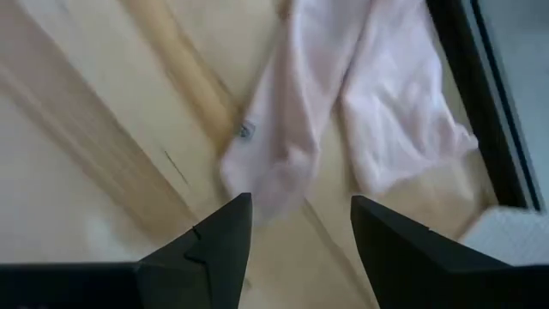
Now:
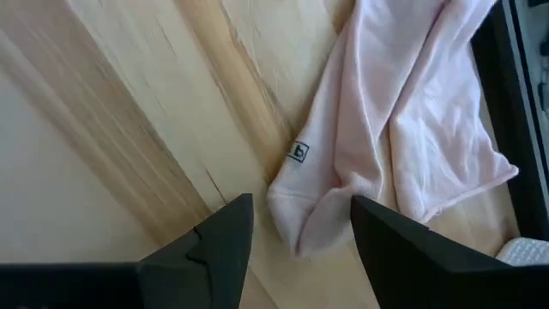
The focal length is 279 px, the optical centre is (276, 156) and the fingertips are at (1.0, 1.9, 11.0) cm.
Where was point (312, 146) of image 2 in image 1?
[258, 125]
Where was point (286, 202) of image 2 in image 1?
[236, 175]
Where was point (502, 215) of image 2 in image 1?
[476, 184]
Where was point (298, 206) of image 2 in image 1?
[248, 179]
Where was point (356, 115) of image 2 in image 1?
[296, 98]
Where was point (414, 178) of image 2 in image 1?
[370, 154]
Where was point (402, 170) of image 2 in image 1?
[356, 146]
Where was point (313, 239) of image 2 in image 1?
[265, 208]
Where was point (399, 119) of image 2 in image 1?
[349, 96]
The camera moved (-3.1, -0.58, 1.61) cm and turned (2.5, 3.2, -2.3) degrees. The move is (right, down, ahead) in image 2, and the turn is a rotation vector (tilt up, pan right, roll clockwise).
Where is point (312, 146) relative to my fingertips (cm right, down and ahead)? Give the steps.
In image 1: (258, 125)
Lens distortion: small
With the camera's turn undone = (258, 125) rotated by (-2.5, -3.2, 2.3) degrees = (243, 136)
Parallax in x = 243 - 312 = -69 px
Pixels from centre = 243 - 276 = -33 px
Depth = (focal length * move right - pixels from centre * move ahead) / parallax = (279 * (-3.1) - (-33) * 1.61) / (-69) = (-864.9 - (-53.13)) / (-69) = -811.77 / (-69) = 11.8 cm
Right of the camera = (x - centre x) * depth / focal length = (312 - 276) * 11.8 / 279 = 1.5 cm
Down from the camera = (y - centre y) * depth / focal length = (146 - 156) * 11.8 / 279 = -0.4 cm
From the fingertips = (right, down, depth) - fingertips = (1.5, -0.4, 11.8) - (1.0, 1.9, 11.0) = (0.5, -2.3, 0.8) cm
Between the fingers? no
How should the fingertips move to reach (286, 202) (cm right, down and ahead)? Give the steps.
In image 1: (236, 175)
Lens distortion: small
With the camera's turn undone = (236, 175) rotated by (-2.5, -3.2, 2.3) degrees = (219, 186)
Parallax in x = 219 - 286 = -67 px
Pixels from centre = 219 - 276 = -57 px
Depth = (focal length * move right - pixels from centre * move ahead) / parallax = (279 * (-3.1) - (-57) * 1.61) / (-67) = (-864.9 - (-91.77)) / (-67) = -773.13 / (-67) = 11.5 cm
Right of the camera = (x - centre x) * depth / focal length = (286 - 276) * 11.5 / 279 = 0.4 cm
Down from the camera = (y - centre y) * depth / focal length = (202 - 156) * 11.5 / 279 = 1.9 cm
From the fingertips = (right, down, depth) - fingertips = (0.4, 1.9, 11.5) - (1.0, 1.9, 11.0) = (-0.6, 0.0, 0.5) cm
Between the fingers? maybe
